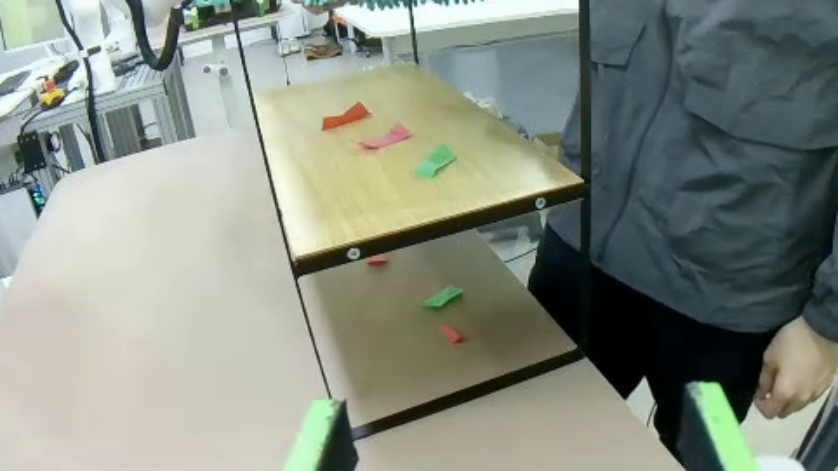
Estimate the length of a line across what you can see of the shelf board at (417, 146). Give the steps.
Real size: about 20.2 cm
Endpoints: (273, 186), (505, 123)
Apparent size = sqrt((505 - 273)^2 + (186 - 123)^2) = 240 px
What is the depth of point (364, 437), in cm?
44.9
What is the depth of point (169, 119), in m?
2.172
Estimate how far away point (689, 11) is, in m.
0.467
